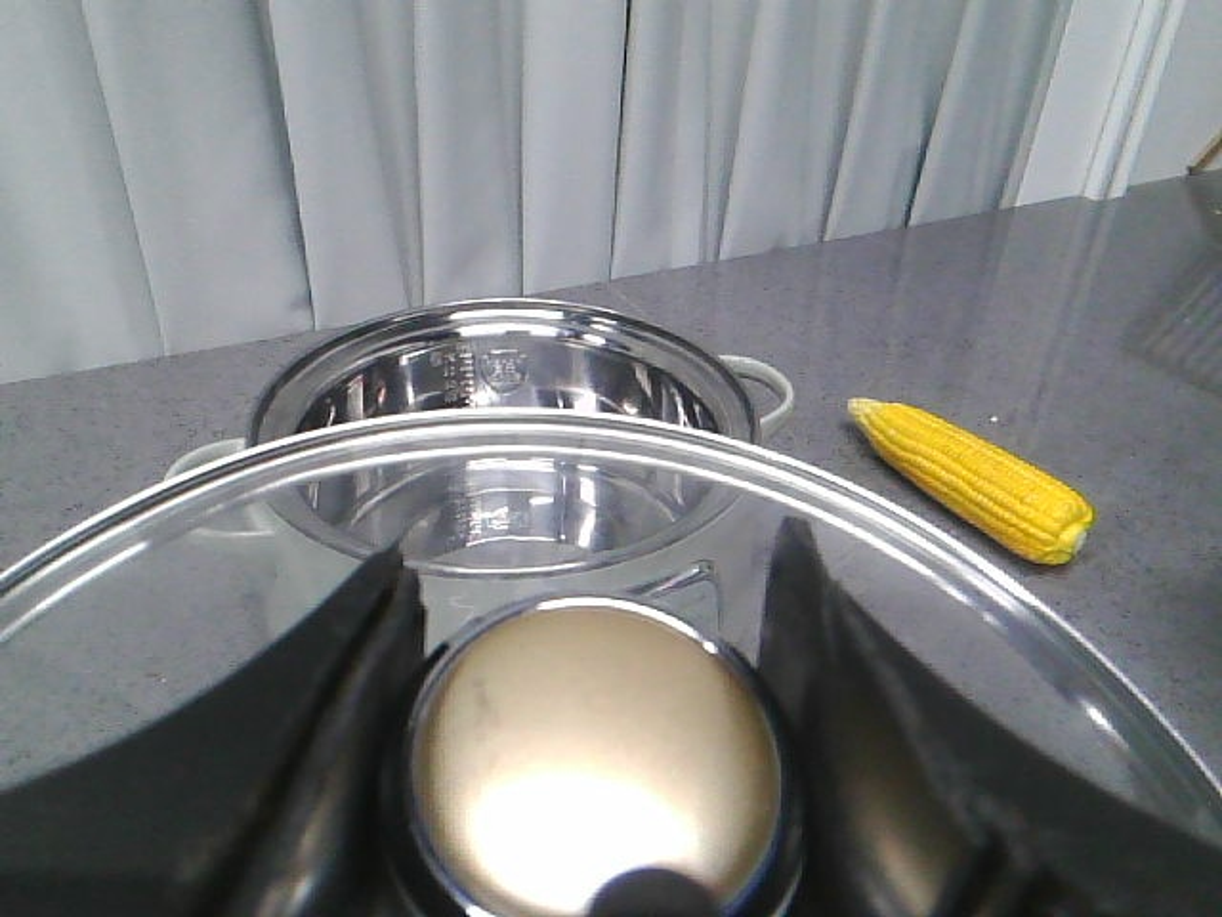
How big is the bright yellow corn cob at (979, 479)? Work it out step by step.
Actual size: about 18.4 cm
Edges: (850, 399), (1080, 543)
Size in the image = sqrt((1080 - 850)^2 + (543 - 399)^2) = 271 px
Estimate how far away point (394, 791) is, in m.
0.091
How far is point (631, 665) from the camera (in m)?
0.103
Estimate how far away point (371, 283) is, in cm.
78.9
